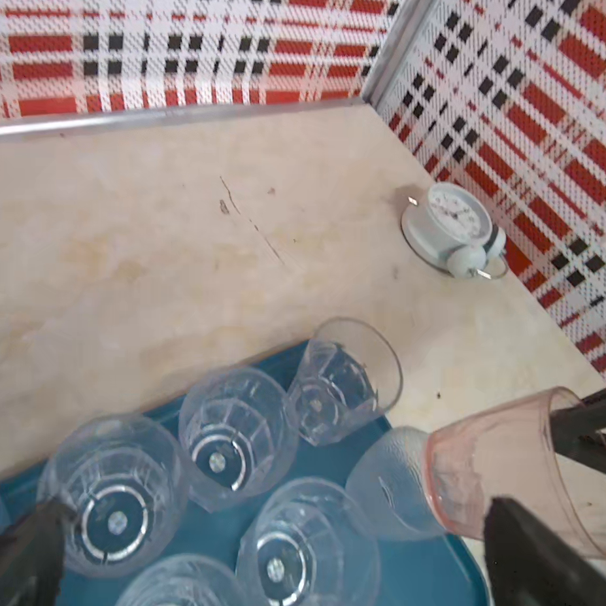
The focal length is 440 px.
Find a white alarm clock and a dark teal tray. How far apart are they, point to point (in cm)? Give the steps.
White alarm clock: at (450, 231), depth ≈ 58.2 cm
Dark teal tray: at (433, 593), depth ≈ 37.2 cm
Gap in the image plane ≈ 32.1 cm
Depth gap = 58.2 − 37.2 = 21.0 cm
Distance = √(gap in the image plane² + depth gap²) = √(32.1² + 21.0²) = 38.4 cm
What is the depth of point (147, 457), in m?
0.314
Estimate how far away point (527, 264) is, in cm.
71.6
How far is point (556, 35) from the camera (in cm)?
60.1
